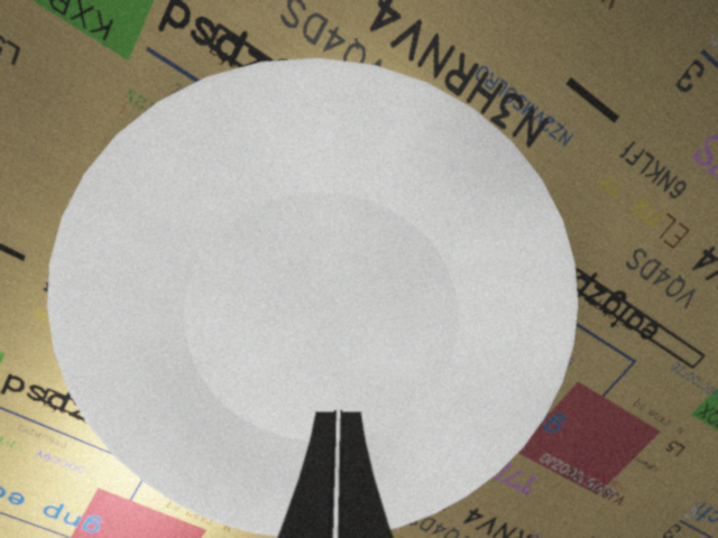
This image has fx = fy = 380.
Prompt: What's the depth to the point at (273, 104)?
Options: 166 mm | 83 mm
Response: 166 mm

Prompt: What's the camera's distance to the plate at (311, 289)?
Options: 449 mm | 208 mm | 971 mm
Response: 208 mm

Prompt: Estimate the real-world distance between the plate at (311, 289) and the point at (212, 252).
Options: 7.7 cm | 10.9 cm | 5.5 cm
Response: 5.5 cm

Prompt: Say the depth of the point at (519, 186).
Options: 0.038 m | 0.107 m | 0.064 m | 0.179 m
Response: 0.179 m

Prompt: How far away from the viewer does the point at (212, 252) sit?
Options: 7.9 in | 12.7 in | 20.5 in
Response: 7.9 in

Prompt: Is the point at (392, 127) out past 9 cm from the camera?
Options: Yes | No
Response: Yes

